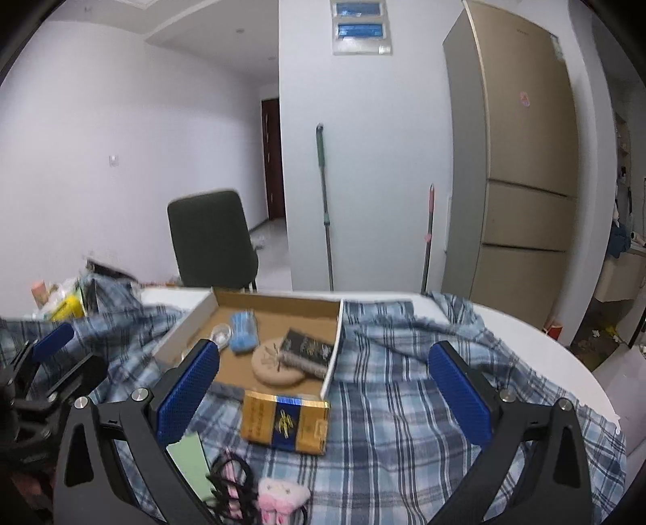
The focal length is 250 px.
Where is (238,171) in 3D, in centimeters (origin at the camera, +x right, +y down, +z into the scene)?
(-118.4, -139.6, 321.1)

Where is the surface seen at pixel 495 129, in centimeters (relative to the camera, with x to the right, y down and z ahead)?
(63.3, -51.2, 63.1)

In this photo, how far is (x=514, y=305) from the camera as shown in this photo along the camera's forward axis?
0.883 m

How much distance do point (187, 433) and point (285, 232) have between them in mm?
3563

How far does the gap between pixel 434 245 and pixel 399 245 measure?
0.721 ft

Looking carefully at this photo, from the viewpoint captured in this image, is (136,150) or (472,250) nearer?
(472,250)

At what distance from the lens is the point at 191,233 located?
39.76 inches

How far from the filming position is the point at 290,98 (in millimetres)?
1162

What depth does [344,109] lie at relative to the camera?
45.15 inches

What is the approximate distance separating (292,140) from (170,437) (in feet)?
4.758

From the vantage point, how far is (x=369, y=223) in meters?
1.386

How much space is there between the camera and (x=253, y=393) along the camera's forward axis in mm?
222

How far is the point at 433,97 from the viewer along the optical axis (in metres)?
1.010

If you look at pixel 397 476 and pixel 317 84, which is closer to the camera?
pixel 397 476

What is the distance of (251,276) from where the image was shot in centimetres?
131.9

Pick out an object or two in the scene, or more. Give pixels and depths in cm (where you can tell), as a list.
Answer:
- dark chair (212, 238): 106.4 cm
- pink plush toy (281, 499)
- plaid cloth (404, 404): 25.3 cm
- fridge (521, 162): 64.7 cm
- dark booklet (309, 347): 30.2 cm

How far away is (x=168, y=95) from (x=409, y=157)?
2.244m

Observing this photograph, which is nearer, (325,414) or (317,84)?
(325,414)
